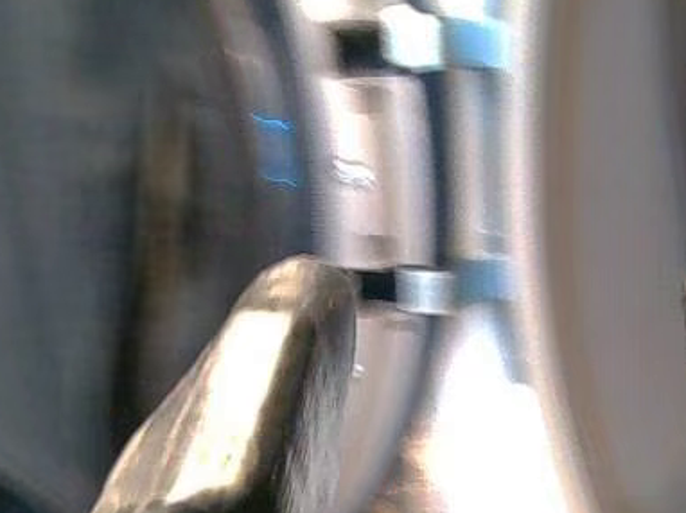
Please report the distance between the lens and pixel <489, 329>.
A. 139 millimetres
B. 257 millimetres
B.
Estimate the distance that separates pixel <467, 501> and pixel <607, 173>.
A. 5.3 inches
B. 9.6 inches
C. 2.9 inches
A.
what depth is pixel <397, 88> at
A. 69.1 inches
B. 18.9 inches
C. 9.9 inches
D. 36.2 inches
C.
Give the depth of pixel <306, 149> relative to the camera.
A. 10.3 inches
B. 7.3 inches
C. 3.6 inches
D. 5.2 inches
A.
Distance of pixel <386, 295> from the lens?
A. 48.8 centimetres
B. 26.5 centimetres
B.
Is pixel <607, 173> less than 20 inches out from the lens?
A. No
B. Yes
B.
